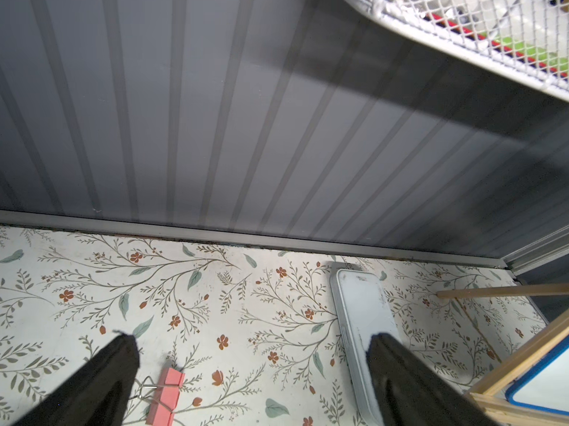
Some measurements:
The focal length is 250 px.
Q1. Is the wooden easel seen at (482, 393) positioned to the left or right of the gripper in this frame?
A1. right

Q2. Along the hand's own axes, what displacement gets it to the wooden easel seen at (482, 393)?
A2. 29.4 centimetres to the right, then 24.9 centimetres down, then 11.4 centimetres forward

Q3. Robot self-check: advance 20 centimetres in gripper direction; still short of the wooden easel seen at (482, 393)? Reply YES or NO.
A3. NO

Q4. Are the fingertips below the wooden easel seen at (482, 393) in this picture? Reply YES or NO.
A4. NO

